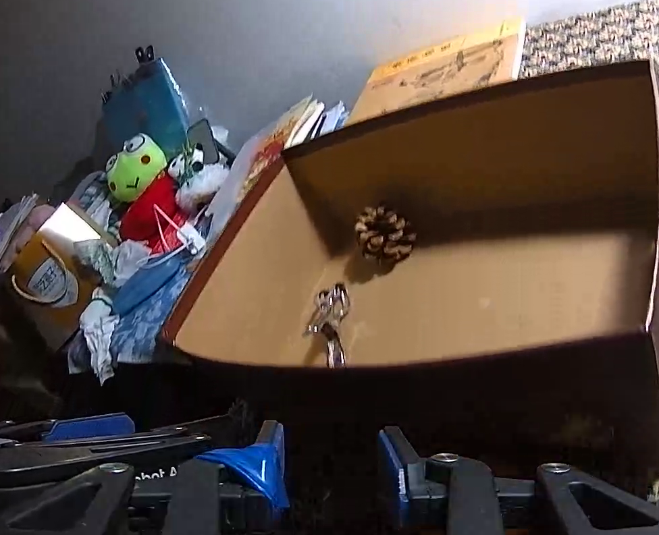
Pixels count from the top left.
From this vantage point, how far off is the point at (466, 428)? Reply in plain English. 22.2 cm from the camera.
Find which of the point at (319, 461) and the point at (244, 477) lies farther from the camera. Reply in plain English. Looks like the point at (319, 461).
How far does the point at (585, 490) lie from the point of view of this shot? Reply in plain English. The camera is 7.4 cm from the point at (585, 490).
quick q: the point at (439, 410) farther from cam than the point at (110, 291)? no
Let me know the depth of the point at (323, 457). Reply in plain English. That's 33.0 cm.
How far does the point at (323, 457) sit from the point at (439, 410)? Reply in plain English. Straight line: 14.3 cm.
